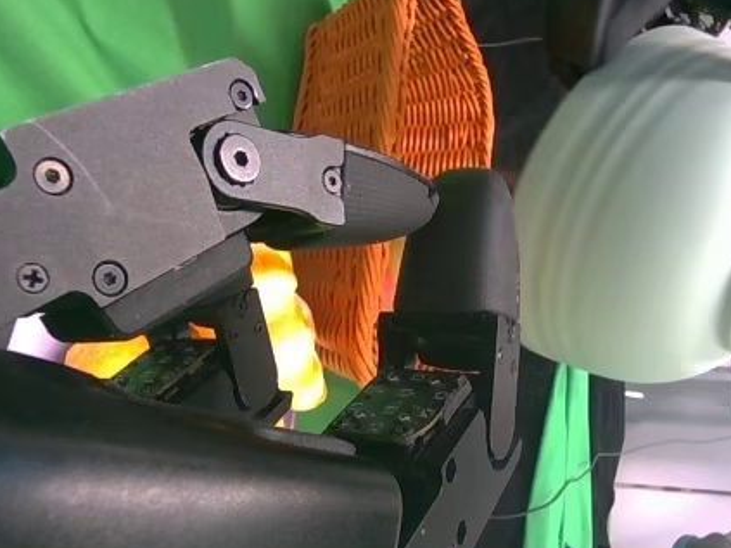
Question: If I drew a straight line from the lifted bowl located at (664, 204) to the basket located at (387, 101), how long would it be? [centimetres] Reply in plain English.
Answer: Measured in 3D, the distance from the lifted bowl located at (664, 204) to the basket located at (387, 101) is 15.6 centimetres.

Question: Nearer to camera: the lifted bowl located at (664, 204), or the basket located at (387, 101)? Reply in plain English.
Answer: Of the lifted bowl located at (664, 204) and the basket located at (387, 101), the lower depth value goes to the lifted bowl.

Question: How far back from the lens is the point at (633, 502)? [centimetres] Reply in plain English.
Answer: The distance between the lens and the point at (633, 502) is 166.7 centimetres.

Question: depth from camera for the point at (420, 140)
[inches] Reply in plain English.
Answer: The camera is separated from the point at (420, 140) by 21.6 inches.

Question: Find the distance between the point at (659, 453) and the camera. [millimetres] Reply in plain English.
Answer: The point at (659, 453) has a depth from the camera of 1682 millimetres.

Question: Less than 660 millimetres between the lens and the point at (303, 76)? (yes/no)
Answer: yes

